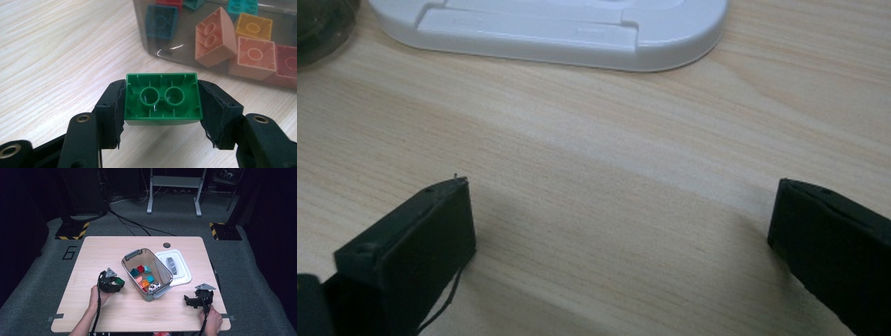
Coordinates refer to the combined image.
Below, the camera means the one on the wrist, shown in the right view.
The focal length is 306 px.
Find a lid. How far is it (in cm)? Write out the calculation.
Position in the image: (577, 27)
Opposite edges: (390, 35), (720, 35)
Size in the image = 720 − 390 = 330 px
True size ≈ 14.7 cm
Depth = focal length × true size / size in the image = 306 × 14.7 / 330 = 13.6 cm
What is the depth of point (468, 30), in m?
0.128
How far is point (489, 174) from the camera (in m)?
0.109
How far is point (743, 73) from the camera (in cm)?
13.0
